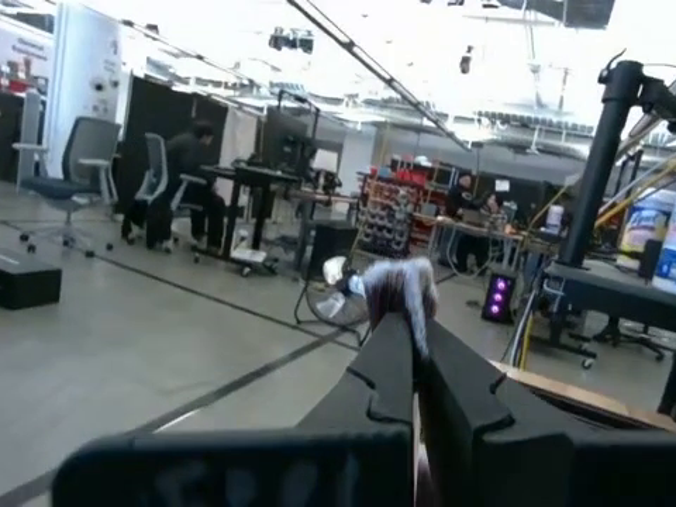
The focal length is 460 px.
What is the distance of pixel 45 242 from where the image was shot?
3.79 m

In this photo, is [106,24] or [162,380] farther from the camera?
[106,24]

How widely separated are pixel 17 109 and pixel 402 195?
3.84m

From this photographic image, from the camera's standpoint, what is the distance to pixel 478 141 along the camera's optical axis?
5.22 metres

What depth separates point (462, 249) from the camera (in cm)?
553.7

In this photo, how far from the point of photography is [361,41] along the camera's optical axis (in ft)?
17.04

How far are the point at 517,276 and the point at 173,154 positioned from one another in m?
3.23

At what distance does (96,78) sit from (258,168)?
7.179 ft

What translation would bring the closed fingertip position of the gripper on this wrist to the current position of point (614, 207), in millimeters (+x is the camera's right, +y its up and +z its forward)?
(604, 124, 867)

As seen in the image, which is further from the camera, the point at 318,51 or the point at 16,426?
the point at 318,51

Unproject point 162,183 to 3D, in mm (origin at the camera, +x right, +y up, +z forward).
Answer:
(-1484, 594, 4019)

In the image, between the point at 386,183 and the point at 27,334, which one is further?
the point at 386,183

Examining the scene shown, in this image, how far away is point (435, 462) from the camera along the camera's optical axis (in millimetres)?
81

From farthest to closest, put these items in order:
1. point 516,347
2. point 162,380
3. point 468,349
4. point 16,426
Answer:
1. point 162,380
2. point 16,426
3. point 516,347
4. point 468,349

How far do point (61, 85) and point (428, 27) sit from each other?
379.0 cm

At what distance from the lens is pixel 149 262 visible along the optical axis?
12.603 ft

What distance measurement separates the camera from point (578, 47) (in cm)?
468.7

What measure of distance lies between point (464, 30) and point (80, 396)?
5036 millimetres

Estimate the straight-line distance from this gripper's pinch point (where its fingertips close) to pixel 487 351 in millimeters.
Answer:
3347

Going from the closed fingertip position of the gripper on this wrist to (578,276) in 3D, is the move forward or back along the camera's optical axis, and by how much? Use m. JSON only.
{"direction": "forward", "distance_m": 0.674}

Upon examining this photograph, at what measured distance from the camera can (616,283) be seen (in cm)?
73.8

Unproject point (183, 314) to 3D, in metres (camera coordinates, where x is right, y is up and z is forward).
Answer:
(-0.953, -0.382, 2.920)

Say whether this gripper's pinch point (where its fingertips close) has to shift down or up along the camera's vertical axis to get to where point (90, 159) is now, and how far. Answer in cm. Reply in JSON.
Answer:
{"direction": "up", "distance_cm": 74.0}

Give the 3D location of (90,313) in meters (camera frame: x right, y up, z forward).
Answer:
(-1.384, -0.338, 2.671)

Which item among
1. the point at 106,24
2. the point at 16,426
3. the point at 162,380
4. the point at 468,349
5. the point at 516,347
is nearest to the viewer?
the point at 468,349

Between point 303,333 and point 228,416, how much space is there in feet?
3.63

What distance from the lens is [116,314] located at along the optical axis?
8.898 feet
